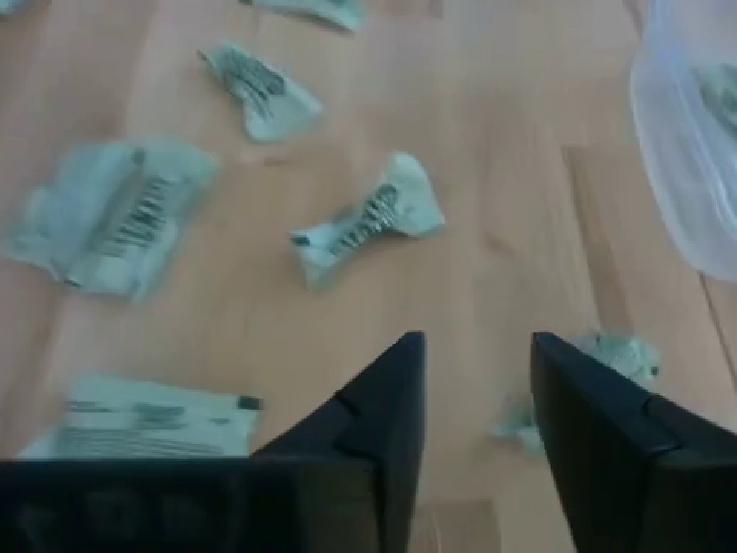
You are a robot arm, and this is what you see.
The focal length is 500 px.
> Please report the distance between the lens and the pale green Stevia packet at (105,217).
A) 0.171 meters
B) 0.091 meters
A)
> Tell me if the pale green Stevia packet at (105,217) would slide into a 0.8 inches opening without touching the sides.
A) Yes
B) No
B)
